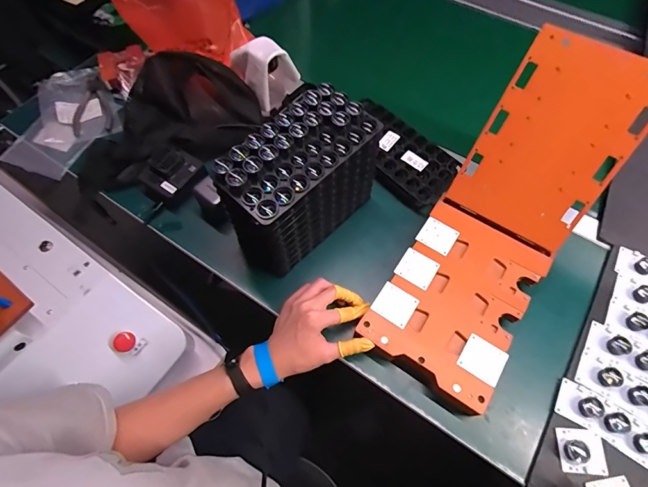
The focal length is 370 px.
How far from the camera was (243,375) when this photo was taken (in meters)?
0.455

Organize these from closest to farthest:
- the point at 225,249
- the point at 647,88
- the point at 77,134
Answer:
1. the point at 647,88
2. the point at 225,249
3. the point at 77,134

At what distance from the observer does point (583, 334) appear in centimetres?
48.2

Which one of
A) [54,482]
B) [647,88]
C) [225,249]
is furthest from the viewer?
[225,249]

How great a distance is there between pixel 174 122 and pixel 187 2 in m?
0.164

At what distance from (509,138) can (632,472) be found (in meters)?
0.411

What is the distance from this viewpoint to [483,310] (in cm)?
47.2

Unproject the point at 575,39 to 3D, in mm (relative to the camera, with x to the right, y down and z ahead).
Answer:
(288, -233, 426)

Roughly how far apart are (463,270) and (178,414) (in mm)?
396

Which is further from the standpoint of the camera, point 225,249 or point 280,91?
point 280,91

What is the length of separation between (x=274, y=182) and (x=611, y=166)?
0.401 meters

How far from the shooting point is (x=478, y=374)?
43.4 centimetres

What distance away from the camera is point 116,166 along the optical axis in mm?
585

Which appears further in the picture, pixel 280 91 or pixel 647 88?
pixel 280 91

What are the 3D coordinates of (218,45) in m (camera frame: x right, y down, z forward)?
(-0.170, -0.317, 0.598)

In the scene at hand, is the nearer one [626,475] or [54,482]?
[54,482]

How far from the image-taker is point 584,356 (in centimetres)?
46.7

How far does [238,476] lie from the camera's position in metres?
0.421

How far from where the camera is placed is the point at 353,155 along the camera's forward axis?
1.450ft

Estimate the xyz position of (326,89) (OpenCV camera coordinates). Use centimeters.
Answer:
(0.3, -19.2, 46.4)

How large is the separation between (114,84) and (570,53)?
2.309ft

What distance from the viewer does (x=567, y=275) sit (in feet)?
1.695

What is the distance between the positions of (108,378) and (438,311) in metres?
0.478
